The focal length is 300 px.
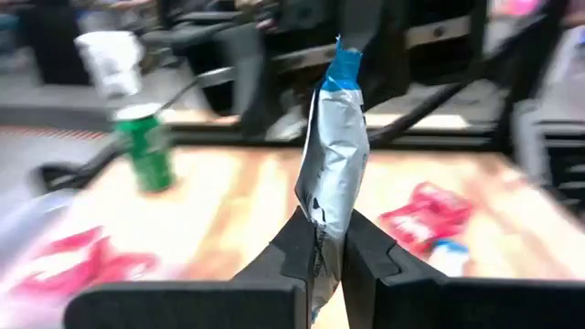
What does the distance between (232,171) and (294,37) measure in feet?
1.158

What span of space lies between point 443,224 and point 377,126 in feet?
0.934

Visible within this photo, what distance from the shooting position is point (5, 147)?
2.322m

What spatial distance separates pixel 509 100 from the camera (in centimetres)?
52.5

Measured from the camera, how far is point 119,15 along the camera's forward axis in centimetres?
364.7

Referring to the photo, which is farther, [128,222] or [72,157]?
[72,157]

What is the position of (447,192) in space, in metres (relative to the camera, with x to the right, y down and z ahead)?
(0.238, 0.039, 0.461)

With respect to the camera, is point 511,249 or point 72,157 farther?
point 72,157

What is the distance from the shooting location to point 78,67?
346.7cm

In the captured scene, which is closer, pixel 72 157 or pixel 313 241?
pixel 313 241

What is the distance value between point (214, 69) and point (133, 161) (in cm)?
27.8

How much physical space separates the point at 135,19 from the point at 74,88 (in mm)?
1142

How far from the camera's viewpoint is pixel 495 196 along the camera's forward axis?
0.459 metres

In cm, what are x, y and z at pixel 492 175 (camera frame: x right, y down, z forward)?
(34.3, 1.3, 51.0)

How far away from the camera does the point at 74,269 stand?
27.8 cm

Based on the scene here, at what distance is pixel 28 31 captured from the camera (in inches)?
128.01

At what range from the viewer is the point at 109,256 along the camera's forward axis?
30.4 cm

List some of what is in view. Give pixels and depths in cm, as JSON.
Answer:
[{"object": "green can", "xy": [149, 145], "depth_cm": 41.0}, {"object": "silver-and-blue candy packet", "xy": [334, 174], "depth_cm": 8.2}]
